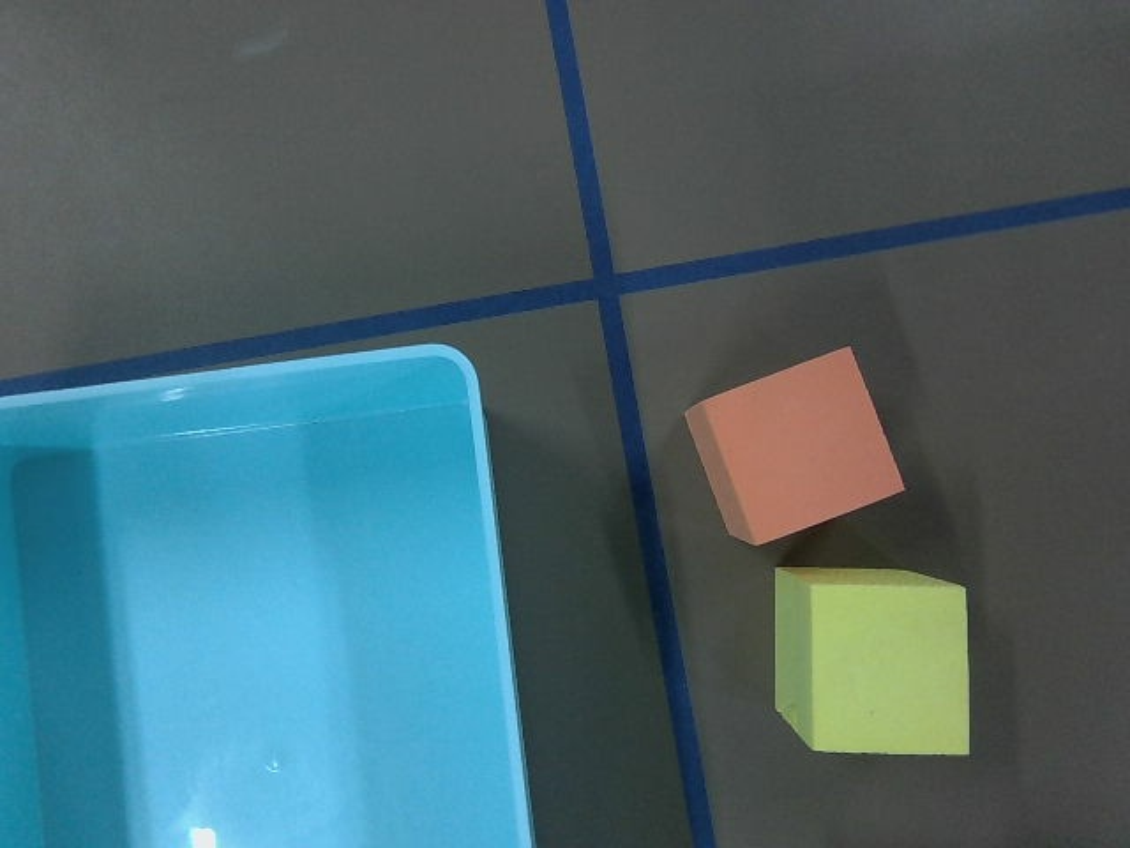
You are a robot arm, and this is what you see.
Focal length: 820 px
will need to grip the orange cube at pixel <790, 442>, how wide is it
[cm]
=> 7.1
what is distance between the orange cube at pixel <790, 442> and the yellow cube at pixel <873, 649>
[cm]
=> 8.6
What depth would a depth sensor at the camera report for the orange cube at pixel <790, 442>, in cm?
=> 32.2
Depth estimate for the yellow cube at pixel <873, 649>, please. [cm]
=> 31.9
